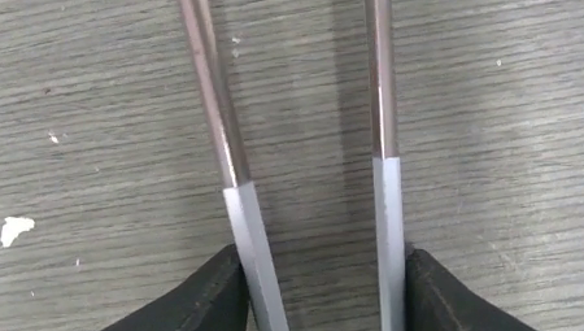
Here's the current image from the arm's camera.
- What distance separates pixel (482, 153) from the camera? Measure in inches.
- about 5.8 inches
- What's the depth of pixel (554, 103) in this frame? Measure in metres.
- about 0.145 metres
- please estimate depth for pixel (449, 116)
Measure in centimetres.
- about 14.8 centimetres
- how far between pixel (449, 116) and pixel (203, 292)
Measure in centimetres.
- about 8.0 centimetres
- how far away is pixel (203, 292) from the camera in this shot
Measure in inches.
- about 4.3 inches
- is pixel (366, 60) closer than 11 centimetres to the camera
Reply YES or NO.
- NO
